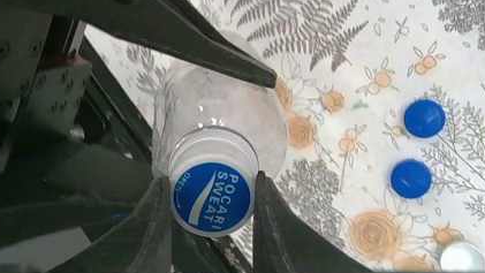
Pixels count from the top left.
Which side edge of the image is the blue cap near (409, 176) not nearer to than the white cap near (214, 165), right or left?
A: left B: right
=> A
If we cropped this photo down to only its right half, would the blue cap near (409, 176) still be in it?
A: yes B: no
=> A
